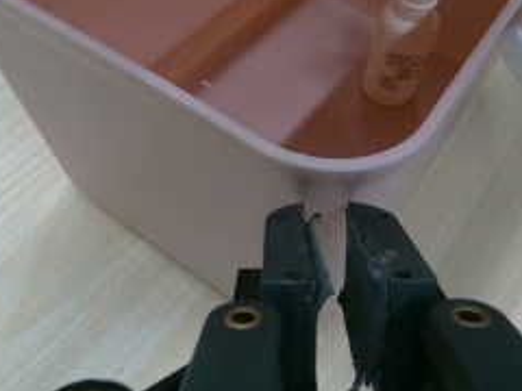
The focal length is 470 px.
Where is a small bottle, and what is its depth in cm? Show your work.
Position in the image: (409, 20)
Endpoints: (379, 18), (435, 34)
Span in pixels = sqrt((435 - 379)^2 + (34 - 18)^2) = 58 px
True span: about 2.9 cm
Distance from the camera = focal length * true span / span in pixels = 470 * 2.9 / 58 = 23.5 cm
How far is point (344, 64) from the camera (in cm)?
28.5
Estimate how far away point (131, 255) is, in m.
0.21
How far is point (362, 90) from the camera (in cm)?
27.4
